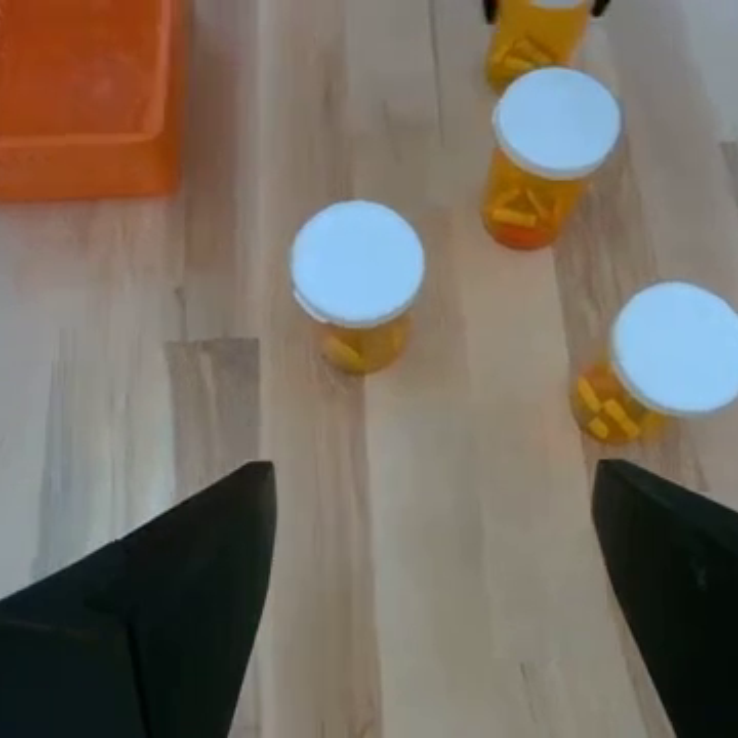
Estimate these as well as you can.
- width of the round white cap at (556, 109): 1.8 inches
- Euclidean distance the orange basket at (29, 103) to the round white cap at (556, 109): 9.7 inches
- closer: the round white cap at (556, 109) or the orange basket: The round white cap
